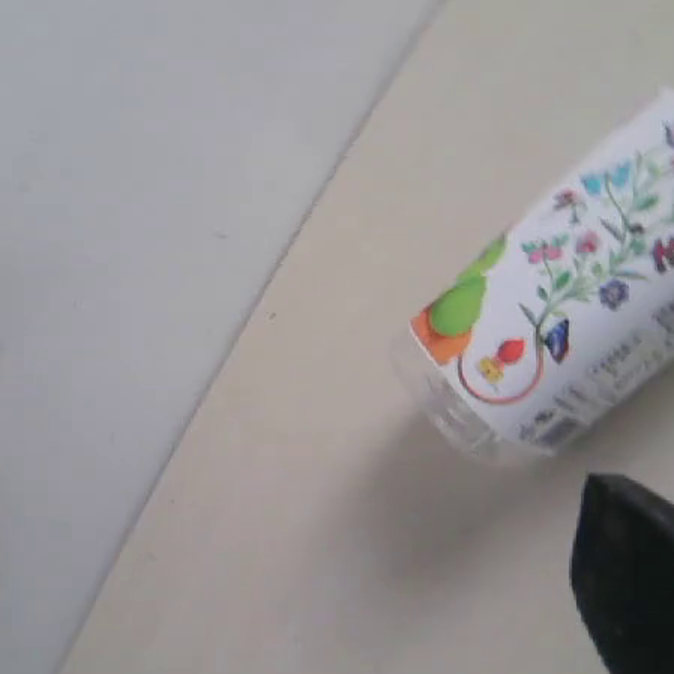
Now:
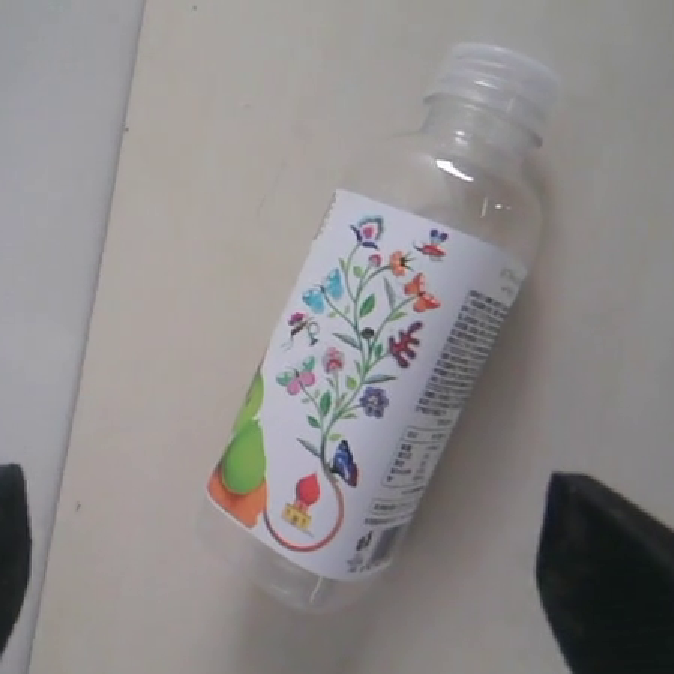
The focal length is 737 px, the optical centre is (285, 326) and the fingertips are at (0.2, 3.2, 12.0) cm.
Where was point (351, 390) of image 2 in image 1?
[595, 277]
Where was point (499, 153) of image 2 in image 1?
out of view
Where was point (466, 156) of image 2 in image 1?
out of view
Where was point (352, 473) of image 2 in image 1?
[561, 350]
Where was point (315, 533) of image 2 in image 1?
[502, 390]
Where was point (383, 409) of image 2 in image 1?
[620, 303]
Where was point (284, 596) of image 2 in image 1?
[449, 433]
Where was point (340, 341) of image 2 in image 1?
[602, 228]
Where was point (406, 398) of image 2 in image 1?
[647, 302]
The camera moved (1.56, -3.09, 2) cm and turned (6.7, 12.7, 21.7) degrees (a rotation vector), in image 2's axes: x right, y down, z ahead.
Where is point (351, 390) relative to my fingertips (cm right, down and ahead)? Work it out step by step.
In image 1: (595, 277)
Lens distortion: small
Corrected for the turn = (595, 277) rotated by (-6.7, -12.7, -21.7) degrees = (397, 288)
Shift in y = 288 - 390 = -102 px
Pixels from centre = 288 - 326 = -38 px
Depth = (focal length * move down - pixels from centre * move ahead) / shift = (737 * (-3.09) - (-38) * 2) / (-102) = (-2277.33 - (-76)) / (-102) = -2201.33 / (-102) = 21.6 cm
Right of the camera = (x - centre x) * depth / focal length = (351 - 285) * 21.6 / 737 = 1.9 cm
Down from the camera = (y - centre y) * depth / focal length = (390 - 326) * 21.6 / 737 = 1.9 cm
From the fingertips = (right, down, depth) - fingertips = (1.9, 1.9, 21.6) - (0.2, 3.2, 12.0) = (1.7, -1.3, 9.6) cm
Between the fingers? no
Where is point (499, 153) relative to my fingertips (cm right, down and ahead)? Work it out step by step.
In image 1: out of view, so can't triangulate
Depth ≈ 22.3 cm
Right of the camera = (x - centre x) * depth / focal length = (499 - 285) * 22.3 / 737 = 6.5 cm
Down from the camera = (y - centre y) * depth / focal length = (153 - 326) * 22.3 / 737 = -5.2 cm
From the fingertips = (right, down, depth) - fingertips = (6.5, -5.2, 22.3) - (0.2, 3.2, 12.0) = (6.3, -8.4, 10.3) cm
Between the fingers? no
